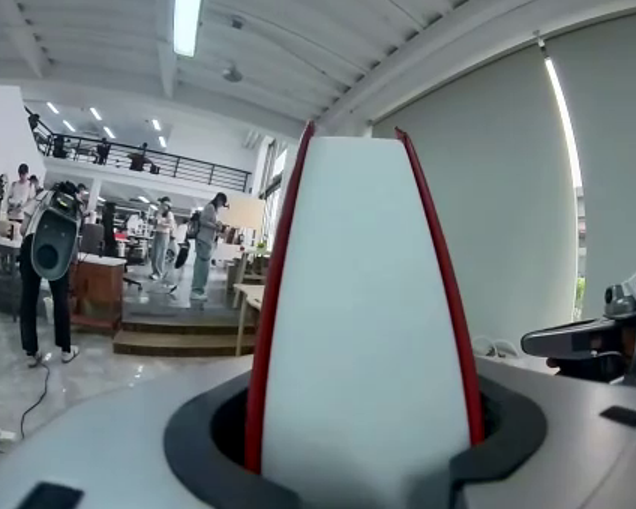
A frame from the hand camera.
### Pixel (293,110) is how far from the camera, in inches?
Approx. 105.7 inches

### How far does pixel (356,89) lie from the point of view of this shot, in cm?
Approx. 199.8 centimeters

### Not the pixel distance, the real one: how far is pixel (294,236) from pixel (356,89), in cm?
Approx. 258.7 centimeters

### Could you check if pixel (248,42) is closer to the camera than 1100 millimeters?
Nope

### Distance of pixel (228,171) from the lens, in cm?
Approx. 473.1 centimeters

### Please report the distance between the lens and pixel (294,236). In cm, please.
Approx. 9.4 centimeters

